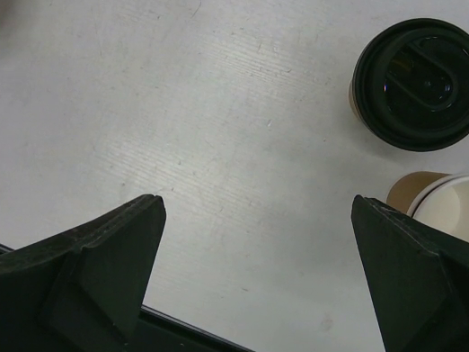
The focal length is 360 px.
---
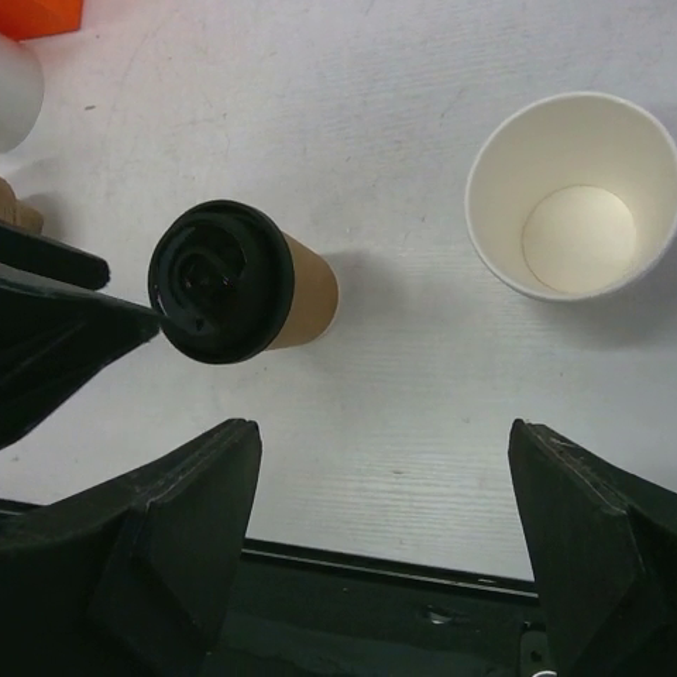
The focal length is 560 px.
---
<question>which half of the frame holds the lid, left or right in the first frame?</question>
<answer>Right</answer>
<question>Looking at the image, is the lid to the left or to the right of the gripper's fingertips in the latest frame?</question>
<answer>Left</answer>
